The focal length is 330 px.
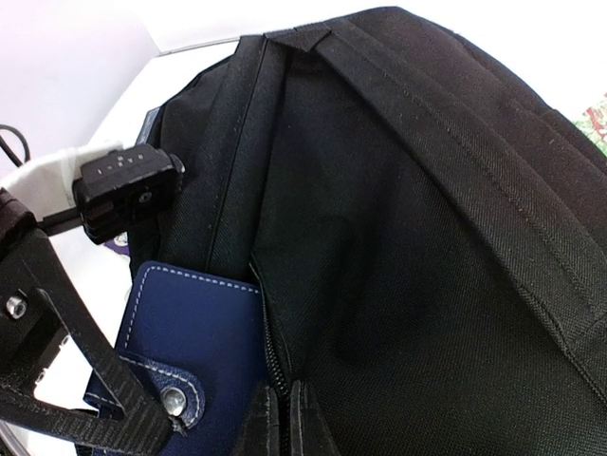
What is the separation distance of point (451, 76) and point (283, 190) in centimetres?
14.4

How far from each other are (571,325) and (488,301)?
42mm

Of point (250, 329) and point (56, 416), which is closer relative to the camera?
point (56, 416)

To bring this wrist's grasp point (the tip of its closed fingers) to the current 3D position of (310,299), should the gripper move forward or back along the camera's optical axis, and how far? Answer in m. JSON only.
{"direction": "forward", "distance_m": 0.042}

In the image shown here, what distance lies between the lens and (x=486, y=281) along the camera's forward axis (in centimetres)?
12.9

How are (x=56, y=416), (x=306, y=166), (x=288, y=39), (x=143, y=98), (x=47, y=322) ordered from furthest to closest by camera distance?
(x=143, y=98)
(x=288, y=39)
(x=306, y=166)
(x=47, y=322)
(x=56, y=416)

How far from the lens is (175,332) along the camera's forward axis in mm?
107

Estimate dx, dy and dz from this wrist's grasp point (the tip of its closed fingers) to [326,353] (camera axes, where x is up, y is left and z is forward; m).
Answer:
(0.001, -0.010, 0.032)

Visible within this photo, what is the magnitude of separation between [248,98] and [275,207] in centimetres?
8.2

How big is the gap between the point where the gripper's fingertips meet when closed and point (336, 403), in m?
0.029

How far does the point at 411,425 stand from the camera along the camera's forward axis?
10.6 cm

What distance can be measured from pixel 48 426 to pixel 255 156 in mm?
157

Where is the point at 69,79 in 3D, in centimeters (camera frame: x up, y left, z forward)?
(26.9, 41.0, 45.0)

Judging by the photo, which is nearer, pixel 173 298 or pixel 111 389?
pixel 111 389

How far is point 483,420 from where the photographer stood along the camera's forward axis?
0.328 feet

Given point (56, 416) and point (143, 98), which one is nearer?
point (56, 416)

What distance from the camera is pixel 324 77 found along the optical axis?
22.3 cm

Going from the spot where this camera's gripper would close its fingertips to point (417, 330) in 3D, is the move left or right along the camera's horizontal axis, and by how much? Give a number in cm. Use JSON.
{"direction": "right", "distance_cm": 4.9}

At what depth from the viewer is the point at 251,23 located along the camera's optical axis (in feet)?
1.707

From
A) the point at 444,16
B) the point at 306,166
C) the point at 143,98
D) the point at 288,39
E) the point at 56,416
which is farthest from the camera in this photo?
the point at 143,98

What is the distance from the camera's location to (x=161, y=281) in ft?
0.383

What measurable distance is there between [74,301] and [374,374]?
0.114 metres

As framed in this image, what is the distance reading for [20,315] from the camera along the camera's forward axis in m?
0.078

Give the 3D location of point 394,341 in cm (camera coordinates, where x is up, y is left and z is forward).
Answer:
(-4.7, -4.1, 12.8)

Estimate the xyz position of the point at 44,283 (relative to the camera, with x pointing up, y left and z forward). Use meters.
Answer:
(-0.018, 0.081, 0.082)

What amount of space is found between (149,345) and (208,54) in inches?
21.98

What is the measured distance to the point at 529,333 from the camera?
0.112 metres
